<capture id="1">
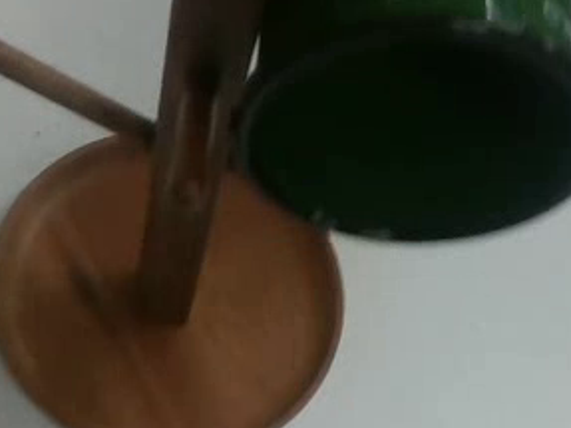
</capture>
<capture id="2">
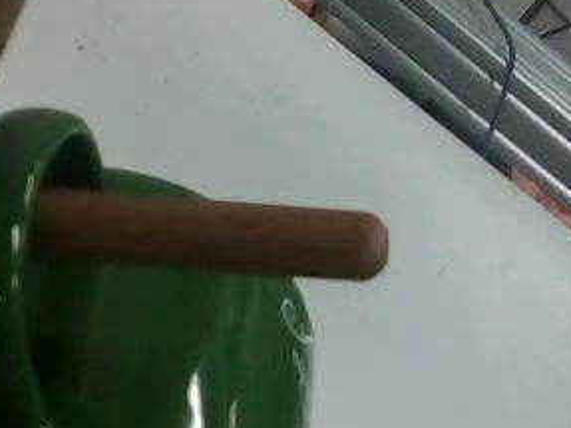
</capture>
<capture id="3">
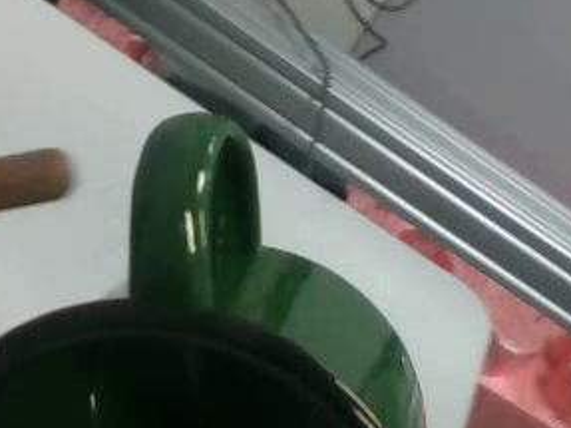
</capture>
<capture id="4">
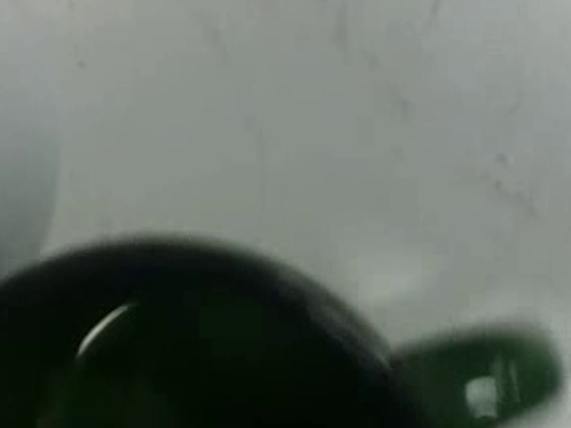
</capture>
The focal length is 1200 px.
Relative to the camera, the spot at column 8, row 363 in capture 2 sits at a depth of 160 mm.
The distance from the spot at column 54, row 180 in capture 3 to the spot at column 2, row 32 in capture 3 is 519 mm.
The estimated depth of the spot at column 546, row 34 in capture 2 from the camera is 1067 mm.
